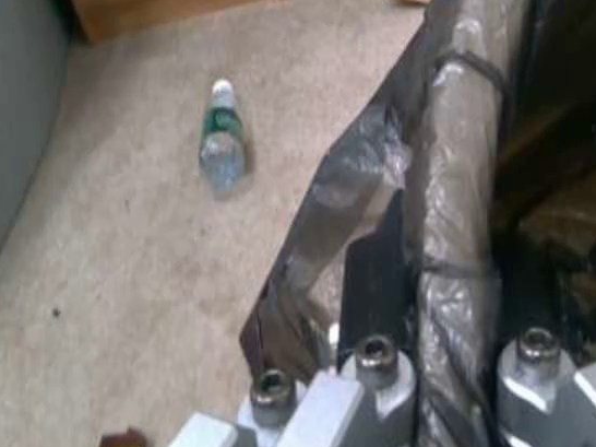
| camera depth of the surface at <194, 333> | 24.1 in |
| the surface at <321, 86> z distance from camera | 33.0 in |
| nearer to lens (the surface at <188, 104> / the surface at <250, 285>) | The surface at <250, 285> |
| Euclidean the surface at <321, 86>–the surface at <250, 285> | 12.2 in |
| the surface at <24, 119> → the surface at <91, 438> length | 18.3 in |
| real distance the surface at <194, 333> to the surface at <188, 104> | 14.8 in |
